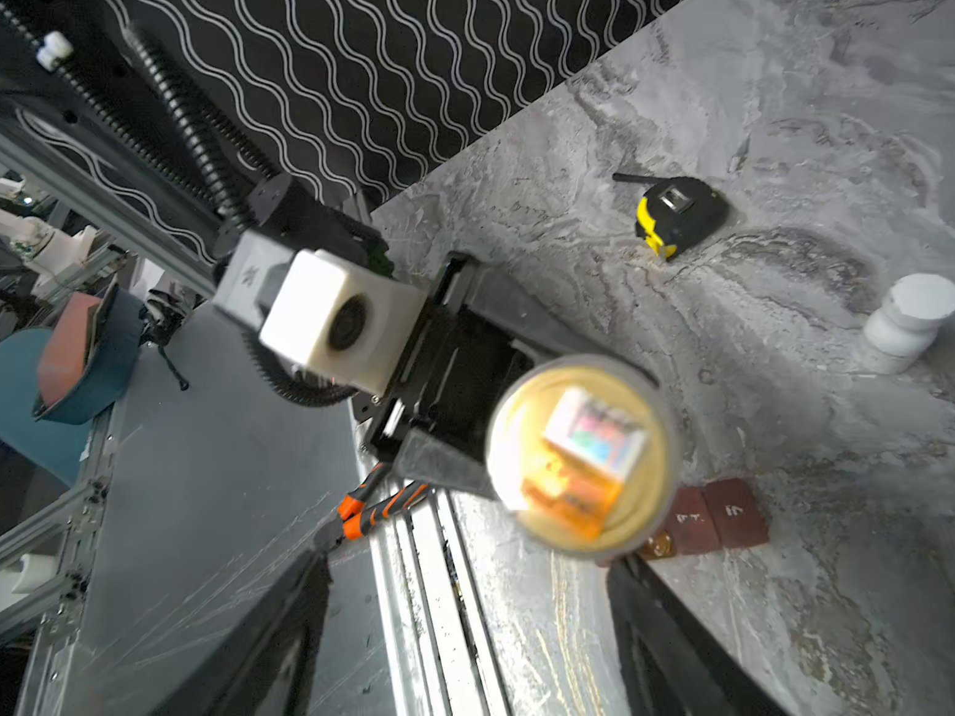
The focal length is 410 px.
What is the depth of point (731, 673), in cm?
6.1
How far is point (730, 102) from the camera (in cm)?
47.2
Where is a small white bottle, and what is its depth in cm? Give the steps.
Position in the image: (922, 300)
Opposite edges: (881, 305), (930, 343)
Apparent size = sqrt((930 - 881)**2 + (343 - 305)**2) = 62 px
Physical size ~ 3.7 cm
Distance = focal length * physical size / apparent size = 410 * 3.7 / 62 = 24.5 cm
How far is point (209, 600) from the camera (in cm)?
43.6
